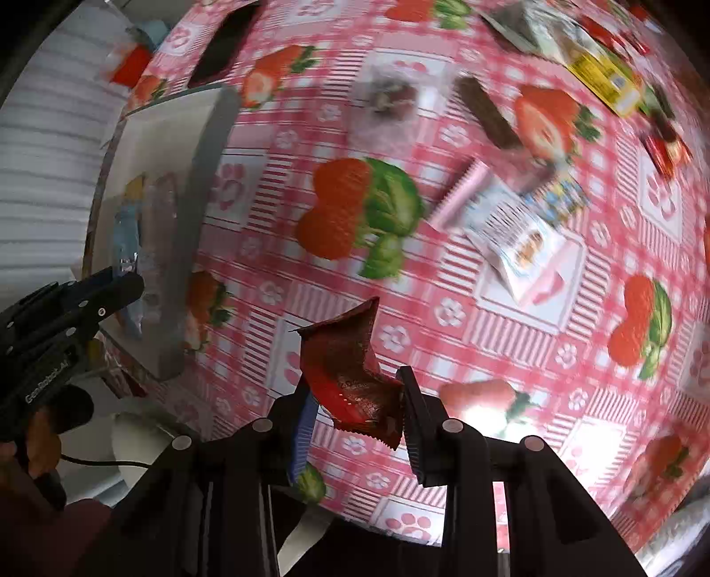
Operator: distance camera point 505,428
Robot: Its depth is about 193 mm.
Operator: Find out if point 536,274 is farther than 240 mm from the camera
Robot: no
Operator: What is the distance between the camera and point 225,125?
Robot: Maybe 217 mm.
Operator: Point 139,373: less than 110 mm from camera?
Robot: no
